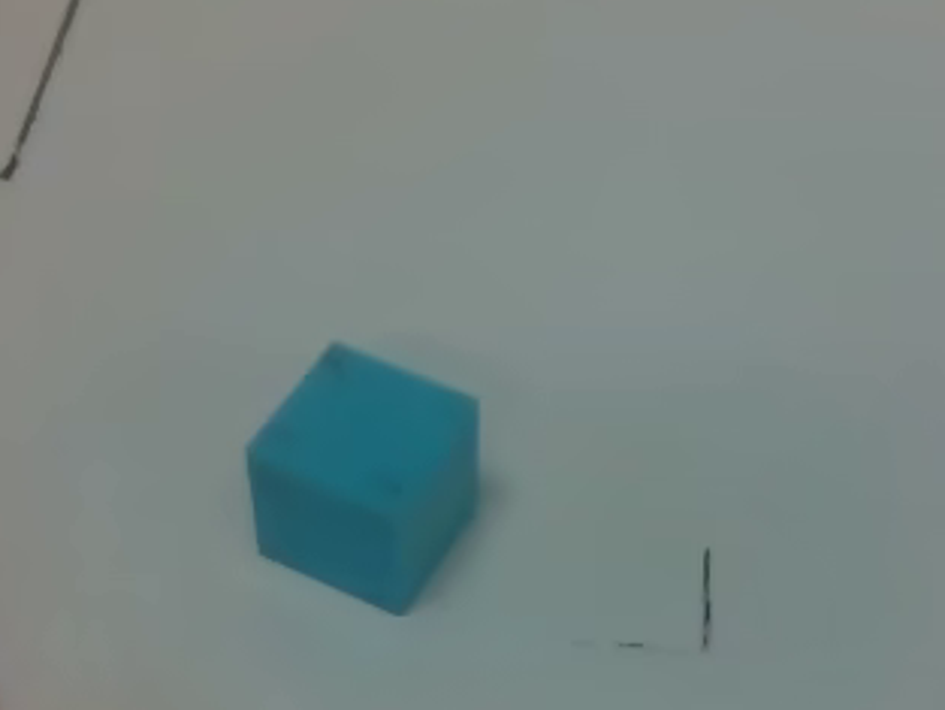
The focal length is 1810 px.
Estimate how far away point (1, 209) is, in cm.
52.4
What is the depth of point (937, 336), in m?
0.507
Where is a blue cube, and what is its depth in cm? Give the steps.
Position in the image: (369, 454)
Opposite edges: (317, 579), (409, 372)
Apparent size = sqrt((409 - 317)^2 + (579 - 372)^2) = 227 px
Actual size: about 5.5 cm
Depth = focal length * actual size / apparent size = 1810 * 5.5 / 227 = 43.9 cm
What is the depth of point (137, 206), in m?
0.528
